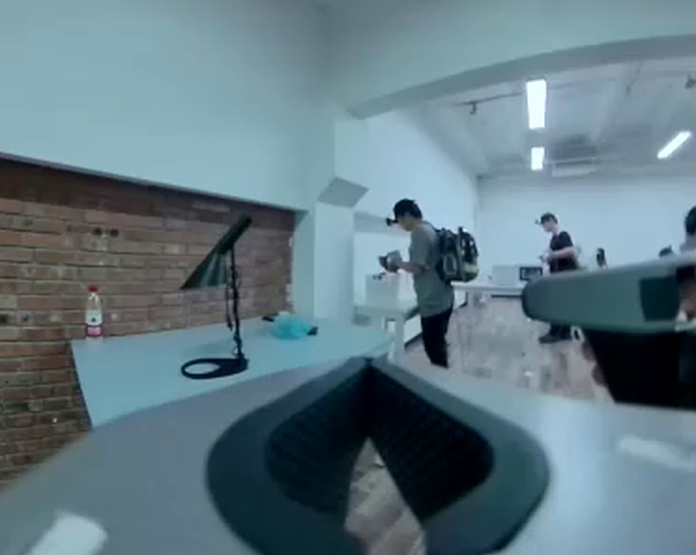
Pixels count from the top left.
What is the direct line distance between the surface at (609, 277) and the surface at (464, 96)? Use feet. A straight line from the surface at (609, 277) to the surface at (464, 96) would be 12.1 ft long.
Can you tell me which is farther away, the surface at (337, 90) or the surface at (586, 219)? Of the surface at (337, 90) and the surface at (586, 219), the more remote from the camera is the surface at (586, 219).
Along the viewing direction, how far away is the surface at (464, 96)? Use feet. The surface at (464, 96) sits 9.1 ft from the camera.
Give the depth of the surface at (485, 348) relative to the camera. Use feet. The estimated depth of the surface at (485, 348) from the camera is 9.9 ft.
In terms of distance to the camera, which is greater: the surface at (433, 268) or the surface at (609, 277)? Comparing how far the surface at (433, 268) and the surface at (609, 277) are from the camera, the farther is the surface at (433, 268).
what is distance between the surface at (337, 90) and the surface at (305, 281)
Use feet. The surface at (337, 90) and the surface at (305, 281) are 4.2 ft apart.
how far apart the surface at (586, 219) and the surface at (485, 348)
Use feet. The surface at (586, 219) and the surface at (485, 348) sit about 13.0 ft from each other.
